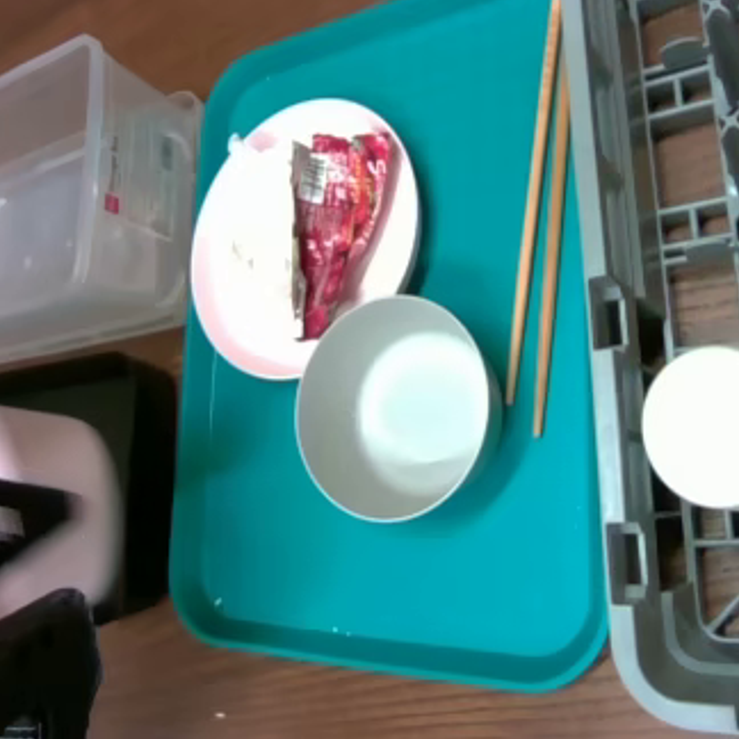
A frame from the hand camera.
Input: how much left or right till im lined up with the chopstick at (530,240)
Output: 0.047 meters right
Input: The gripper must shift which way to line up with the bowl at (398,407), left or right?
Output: Left
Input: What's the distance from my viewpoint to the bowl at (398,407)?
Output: 0.437 meters
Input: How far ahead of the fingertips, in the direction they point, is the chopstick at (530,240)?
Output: 0.331 meters
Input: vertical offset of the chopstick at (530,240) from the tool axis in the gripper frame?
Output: 0.038 meters down
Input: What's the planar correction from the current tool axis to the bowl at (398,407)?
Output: 0.027 meters left / 0.134 meters down
